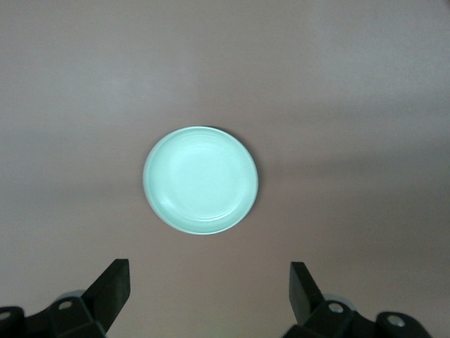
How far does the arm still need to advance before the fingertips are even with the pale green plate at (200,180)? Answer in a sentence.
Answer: The pale green plate at (200,180) lies ahead of the gripper tips, along the gripper axis, by 34.5 cm.
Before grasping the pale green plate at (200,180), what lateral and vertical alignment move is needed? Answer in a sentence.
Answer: To center the pale green plate at (200,180) on the tool axis, the gripper moves 3.9 cm to the left and 1.6 cm up.
